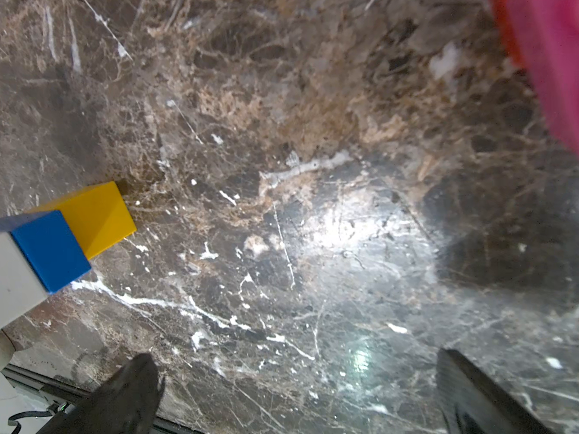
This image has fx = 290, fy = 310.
Would moving the gripper to the right take it toward the blue lego brick at (43,237)? no
If the gripper travels 5.9 cm the way it's pointing, do its fingertips pass the point level with the blue lego brick at (43,237)? yes
